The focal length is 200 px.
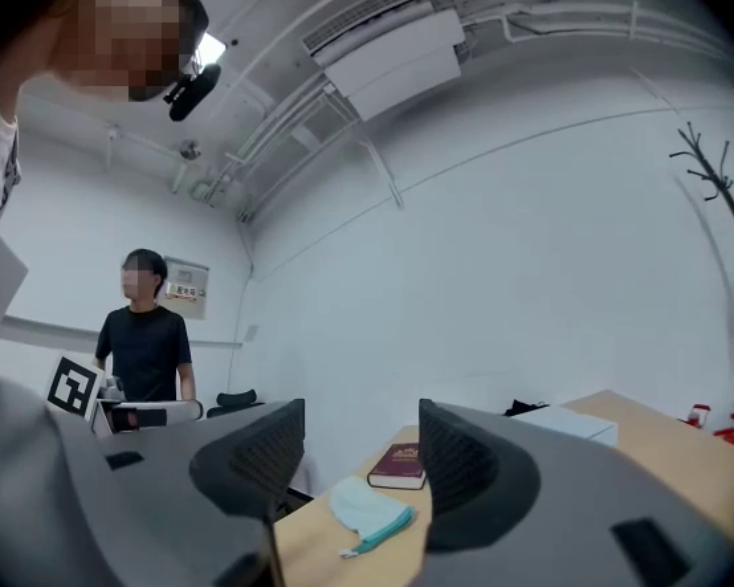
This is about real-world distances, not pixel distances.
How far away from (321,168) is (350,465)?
2398mm

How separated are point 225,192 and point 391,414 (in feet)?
8.110

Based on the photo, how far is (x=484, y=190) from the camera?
0.953 meters

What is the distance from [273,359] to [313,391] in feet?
1.678

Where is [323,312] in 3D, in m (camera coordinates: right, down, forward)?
(-0.296, 0.127, 1.349)

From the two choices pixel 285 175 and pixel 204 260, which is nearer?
pixel 204 260

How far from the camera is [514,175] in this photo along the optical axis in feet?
2.863

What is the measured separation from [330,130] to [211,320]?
2097mm

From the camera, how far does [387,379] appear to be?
1.028m

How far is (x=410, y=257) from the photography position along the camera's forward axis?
3.634 feet

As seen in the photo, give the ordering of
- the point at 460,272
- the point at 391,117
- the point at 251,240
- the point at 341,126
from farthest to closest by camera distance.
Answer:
the point at 251,240
the point at 341,126
the point at 391,117
the point at 460,272

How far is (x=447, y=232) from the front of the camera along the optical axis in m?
1.024

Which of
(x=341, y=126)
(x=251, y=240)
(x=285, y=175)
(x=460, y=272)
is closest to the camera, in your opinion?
(x=460, y=272)

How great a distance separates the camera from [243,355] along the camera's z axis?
5.393 feet

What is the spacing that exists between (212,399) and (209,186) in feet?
6.660

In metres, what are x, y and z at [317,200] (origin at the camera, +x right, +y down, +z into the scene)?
(-0.428, -0.813, 1.635)

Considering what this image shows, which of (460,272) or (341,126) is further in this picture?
(341,126)

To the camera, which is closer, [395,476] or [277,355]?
[395,476]

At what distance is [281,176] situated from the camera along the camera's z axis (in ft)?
6.229

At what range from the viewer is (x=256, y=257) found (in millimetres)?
1998

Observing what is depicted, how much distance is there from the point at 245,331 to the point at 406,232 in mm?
1649

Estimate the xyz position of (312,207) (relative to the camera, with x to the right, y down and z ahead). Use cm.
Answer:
(-47.8, -76.0, 165.1)

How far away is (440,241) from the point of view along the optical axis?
103.4 centimetres
